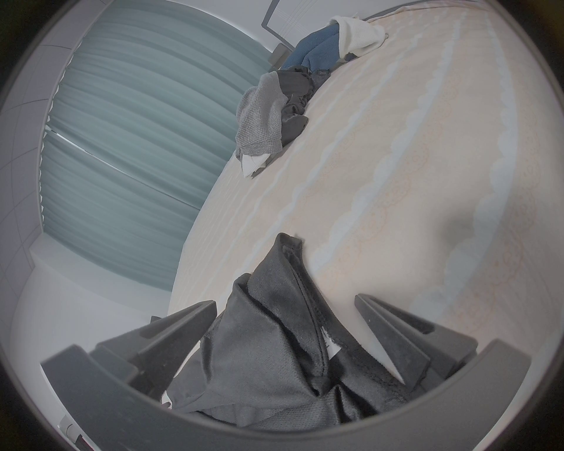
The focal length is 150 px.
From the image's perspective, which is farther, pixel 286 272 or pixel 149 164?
pixel 149 164

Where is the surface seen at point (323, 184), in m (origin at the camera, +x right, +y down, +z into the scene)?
(0.042, -0.041, 0.146)

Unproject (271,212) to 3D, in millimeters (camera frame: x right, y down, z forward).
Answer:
(-13, -18, 202)

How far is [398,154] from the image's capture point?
3.61 inches

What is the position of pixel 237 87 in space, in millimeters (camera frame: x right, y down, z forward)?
(-396, -1238, 1044)

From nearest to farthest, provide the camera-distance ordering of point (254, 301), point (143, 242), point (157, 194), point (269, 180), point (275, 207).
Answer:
point (254, 301), point (275, 207), point (269, 180), point (157, 194), point (143, 242)

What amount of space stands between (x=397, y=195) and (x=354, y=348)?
0.099 meters

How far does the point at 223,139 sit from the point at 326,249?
5.016 ft

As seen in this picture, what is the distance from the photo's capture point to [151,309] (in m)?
1.601

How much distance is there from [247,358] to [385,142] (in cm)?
22.3

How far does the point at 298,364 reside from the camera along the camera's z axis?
0.076 metres

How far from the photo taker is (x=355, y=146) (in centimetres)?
13.0

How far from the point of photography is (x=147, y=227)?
55.03 inches

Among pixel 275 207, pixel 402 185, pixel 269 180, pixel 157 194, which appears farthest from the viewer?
pixel 157 194

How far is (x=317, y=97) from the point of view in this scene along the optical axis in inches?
10.27

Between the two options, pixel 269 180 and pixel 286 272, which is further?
pixel 269 180

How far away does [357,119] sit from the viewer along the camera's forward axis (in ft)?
0.460

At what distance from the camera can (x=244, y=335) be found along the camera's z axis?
12.2cm

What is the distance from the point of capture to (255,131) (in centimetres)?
23.2

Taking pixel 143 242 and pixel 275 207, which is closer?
pixel 275 207

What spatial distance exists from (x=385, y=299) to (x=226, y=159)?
158.9 centimetres

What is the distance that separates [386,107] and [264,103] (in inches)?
7.96

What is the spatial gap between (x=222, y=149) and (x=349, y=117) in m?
1.455
